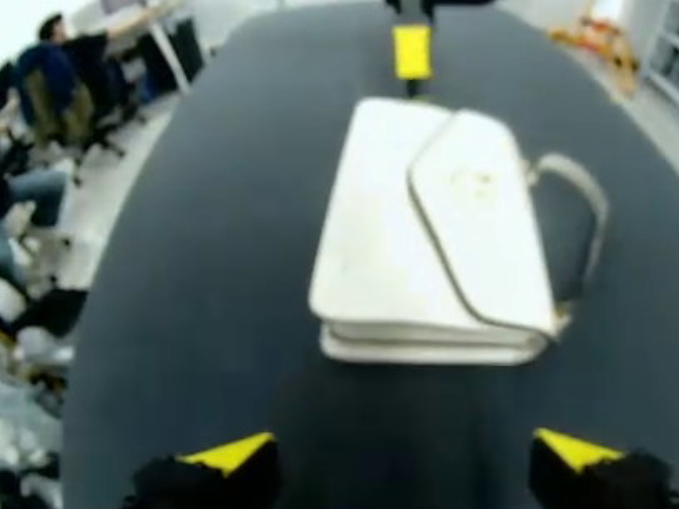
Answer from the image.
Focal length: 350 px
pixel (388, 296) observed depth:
17.4 centimetres
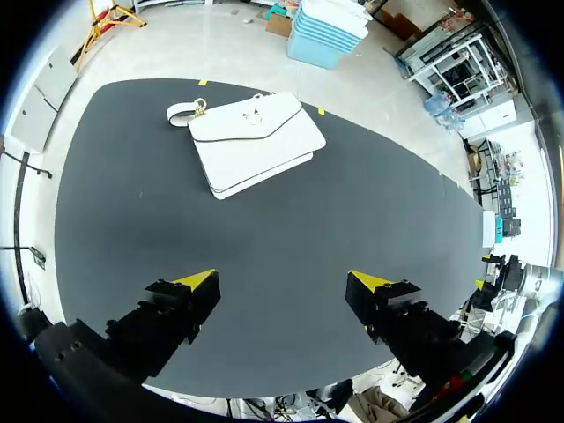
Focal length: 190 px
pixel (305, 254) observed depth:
33.6 centimetres
